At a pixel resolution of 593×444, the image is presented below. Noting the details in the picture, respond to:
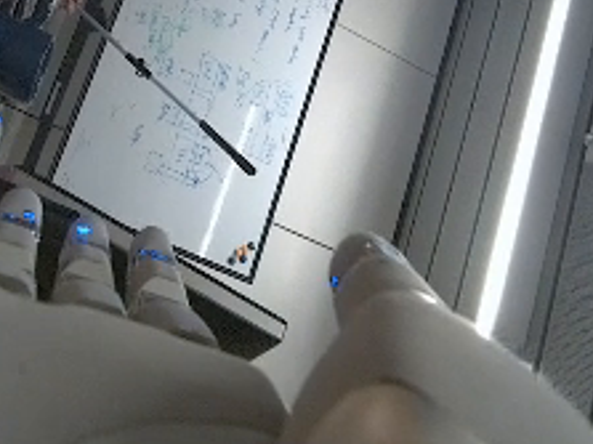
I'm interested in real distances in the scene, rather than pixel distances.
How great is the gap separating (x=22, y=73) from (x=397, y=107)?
2116 millimetres

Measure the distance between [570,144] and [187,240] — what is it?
1246mm

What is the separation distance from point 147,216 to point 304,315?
802 millimetres

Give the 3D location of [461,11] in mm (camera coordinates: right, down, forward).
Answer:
(707, -865, 2649)

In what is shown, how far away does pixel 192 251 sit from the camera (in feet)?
6.548

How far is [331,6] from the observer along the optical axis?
2.172 metres

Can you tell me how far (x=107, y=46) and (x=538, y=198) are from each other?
142.8 centimetres

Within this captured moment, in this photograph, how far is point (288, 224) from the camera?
239.4cm

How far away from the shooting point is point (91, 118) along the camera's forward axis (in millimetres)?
1844

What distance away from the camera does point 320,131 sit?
7.997ft

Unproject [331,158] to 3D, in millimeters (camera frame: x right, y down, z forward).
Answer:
(127, -252, 2456)

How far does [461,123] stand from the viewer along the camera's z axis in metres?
2.418

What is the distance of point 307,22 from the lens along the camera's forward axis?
213.8cm

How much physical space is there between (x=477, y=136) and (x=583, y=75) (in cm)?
43.8

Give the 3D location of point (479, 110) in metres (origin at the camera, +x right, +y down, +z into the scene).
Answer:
(0.687, -0.408, 2.356)

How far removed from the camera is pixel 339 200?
8.107 feet

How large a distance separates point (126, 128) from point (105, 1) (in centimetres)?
40.5

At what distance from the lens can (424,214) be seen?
2452 millimetres
